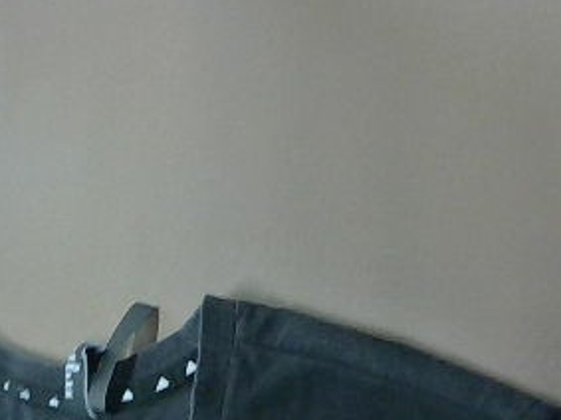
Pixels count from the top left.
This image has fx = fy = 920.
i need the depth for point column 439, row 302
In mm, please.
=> Around 322 millimeters.
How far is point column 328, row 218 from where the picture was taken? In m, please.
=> Around 0.36 meters.
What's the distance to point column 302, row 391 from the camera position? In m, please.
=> Around 0.33 meters.
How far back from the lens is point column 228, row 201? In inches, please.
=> Around 16 inches.
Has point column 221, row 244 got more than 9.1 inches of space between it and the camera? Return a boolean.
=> True
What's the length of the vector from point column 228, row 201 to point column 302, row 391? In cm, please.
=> Around 11 centimeters.
